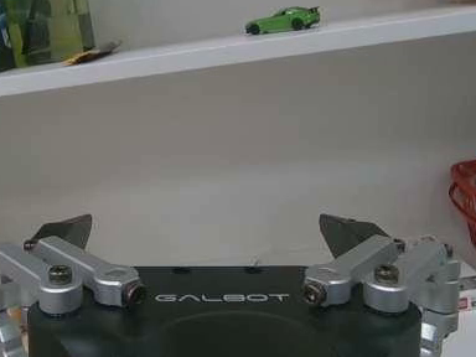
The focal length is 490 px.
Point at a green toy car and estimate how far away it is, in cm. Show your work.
Location: (291, 19)
Edge pixels: (249, 23), (320, 16)
Apparent span = √((320 - 249)² + (23 - 16)²) = 71 px
Actual span ≈ 7.7 cm
Distance = focal length · actual span / apparent span = 490 · 7.7 / 71 = 53.1 cm
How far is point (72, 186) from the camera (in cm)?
74.7
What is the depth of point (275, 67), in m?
0.696
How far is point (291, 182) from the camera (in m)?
0.729
